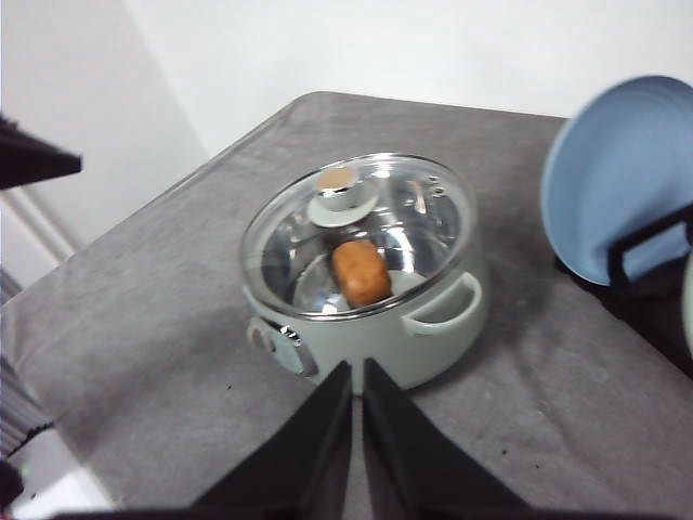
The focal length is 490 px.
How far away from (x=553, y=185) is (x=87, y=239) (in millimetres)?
1458

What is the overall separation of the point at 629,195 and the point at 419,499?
505mm

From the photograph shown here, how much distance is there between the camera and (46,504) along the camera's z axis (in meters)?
0.501

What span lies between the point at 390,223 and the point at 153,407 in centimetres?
34.0

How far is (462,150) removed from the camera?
2.540ft

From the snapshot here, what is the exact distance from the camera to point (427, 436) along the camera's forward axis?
87 mm

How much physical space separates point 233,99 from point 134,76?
329 mm

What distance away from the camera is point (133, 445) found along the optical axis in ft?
1.725

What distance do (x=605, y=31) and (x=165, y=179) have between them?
1349 millimetres

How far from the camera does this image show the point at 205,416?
530 mm

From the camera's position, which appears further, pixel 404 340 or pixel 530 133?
pixel 530 133

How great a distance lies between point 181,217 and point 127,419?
0.391 metres

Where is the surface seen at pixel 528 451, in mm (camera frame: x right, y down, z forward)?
(146, 163, 416)

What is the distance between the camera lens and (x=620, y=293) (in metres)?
0.476

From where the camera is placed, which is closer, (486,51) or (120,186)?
(486,51)

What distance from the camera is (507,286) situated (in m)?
0.550

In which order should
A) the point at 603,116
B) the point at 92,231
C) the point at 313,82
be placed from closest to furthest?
the point at 603,116 → the point at 313,82 → the point at 92,231

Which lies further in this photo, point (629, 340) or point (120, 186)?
point (120, 186)

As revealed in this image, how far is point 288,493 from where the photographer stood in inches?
2.76

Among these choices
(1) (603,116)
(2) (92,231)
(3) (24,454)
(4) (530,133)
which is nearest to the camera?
(1) (603,116)

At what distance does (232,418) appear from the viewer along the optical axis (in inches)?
20.40

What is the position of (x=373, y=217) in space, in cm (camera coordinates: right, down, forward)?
(1.9, -4.7, 55.3)

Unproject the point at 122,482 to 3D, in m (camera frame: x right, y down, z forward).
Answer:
(-0.235, 0.226, 0.497)
